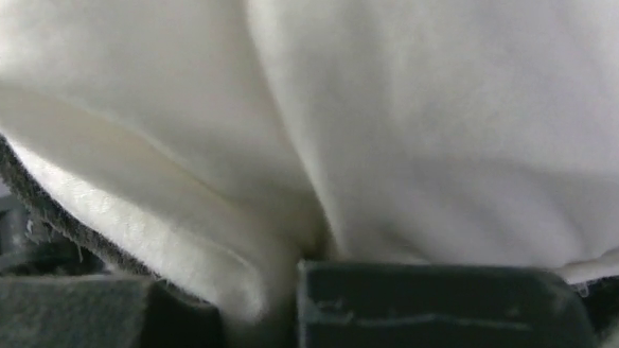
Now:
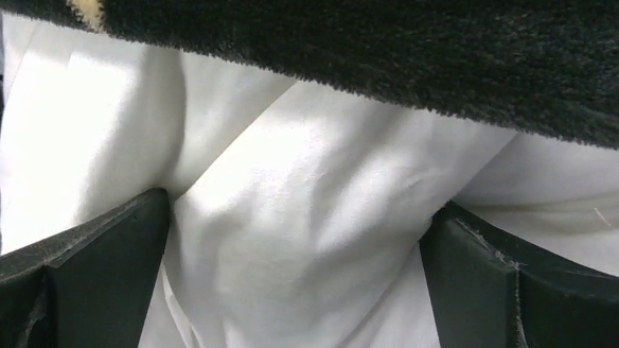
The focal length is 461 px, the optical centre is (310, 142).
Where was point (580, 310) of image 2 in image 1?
on the gripper
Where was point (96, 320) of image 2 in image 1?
on the gripper
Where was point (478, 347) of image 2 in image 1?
on the gripper
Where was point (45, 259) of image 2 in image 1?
on the gripper
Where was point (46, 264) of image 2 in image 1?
on the gripper
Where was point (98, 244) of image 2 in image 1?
on the gripper
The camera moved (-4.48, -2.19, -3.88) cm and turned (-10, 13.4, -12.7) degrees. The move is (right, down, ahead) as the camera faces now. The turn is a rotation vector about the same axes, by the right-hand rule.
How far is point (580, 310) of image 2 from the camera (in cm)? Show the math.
In image 1: it moves with the camera, so can't triangulate
Estimated depth ≈ 5.9 cm
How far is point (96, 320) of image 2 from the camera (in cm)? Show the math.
In image 1: it moves with the camera, so can't triangulate
Estimated depth ≈ 9.9 cm
